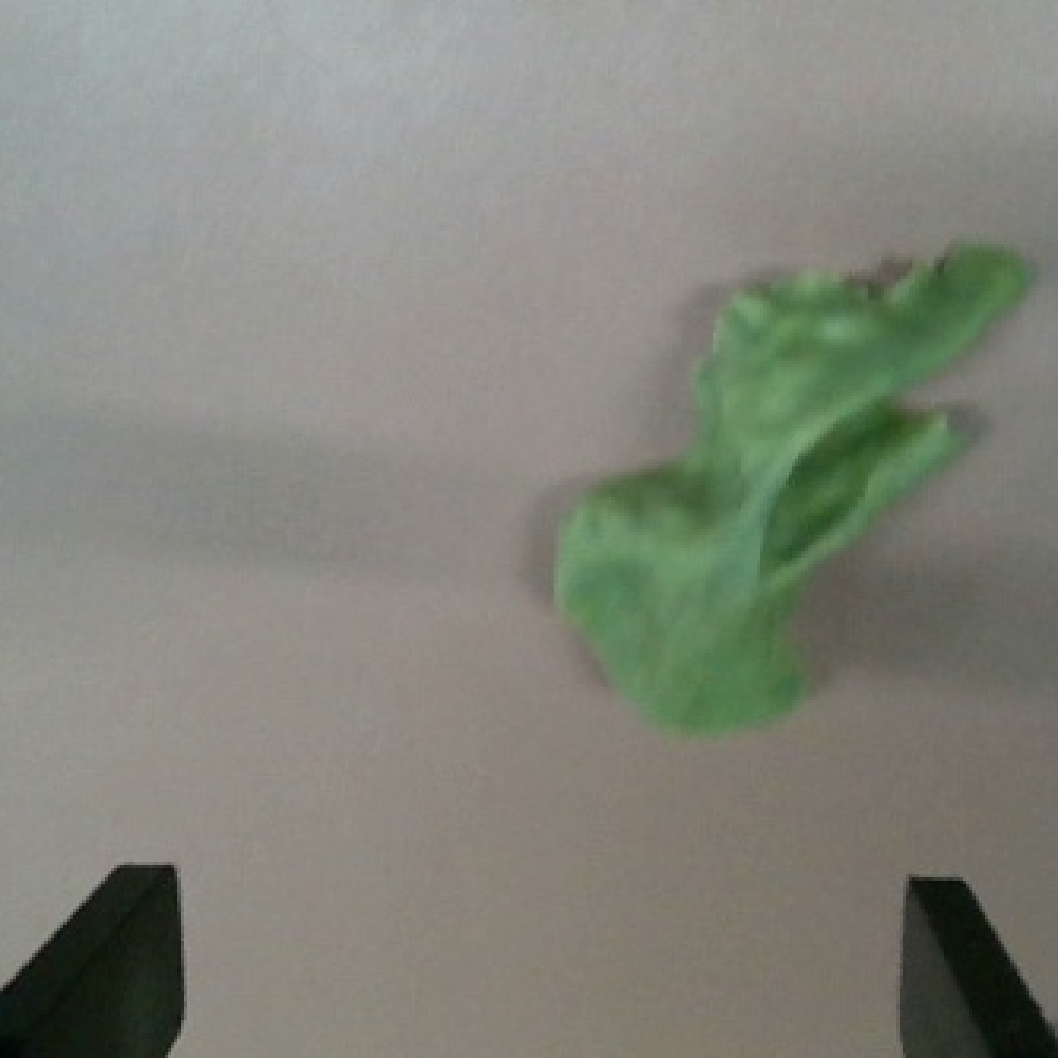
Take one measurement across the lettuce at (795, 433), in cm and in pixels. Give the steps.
Actual size ≈ 12.0 cm
Endpoints: (624, 696), (907, 264)
Apparent size = √((907 - 624)² + (696 - 264)²) = 516 px
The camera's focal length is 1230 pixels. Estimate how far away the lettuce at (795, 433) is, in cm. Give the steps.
Distance from the camera = focal length × actual size / apparent size = 1230 × 12.0 / 516 = 28.6 cm
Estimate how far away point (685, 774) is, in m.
0.32
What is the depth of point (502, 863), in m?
0.33
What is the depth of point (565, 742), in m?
0.32
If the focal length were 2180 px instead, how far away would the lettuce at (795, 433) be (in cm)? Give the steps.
Distance from the camera = focal length × actual size / apparent size = 2180 × 12.0 / 516 = 50.7 cm
